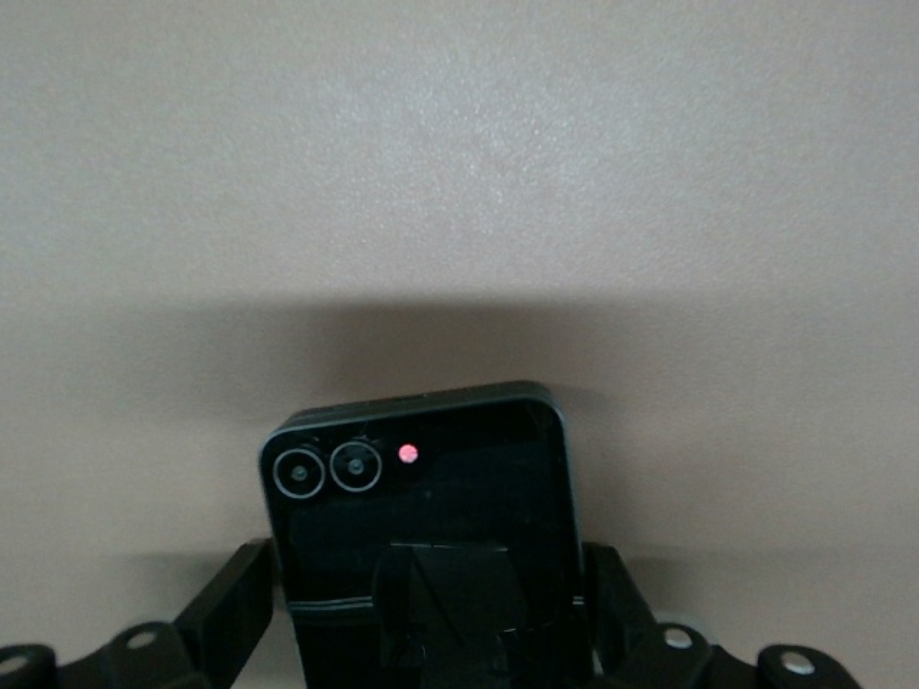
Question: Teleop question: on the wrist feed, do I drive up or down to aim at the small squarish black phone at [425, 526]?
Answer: up

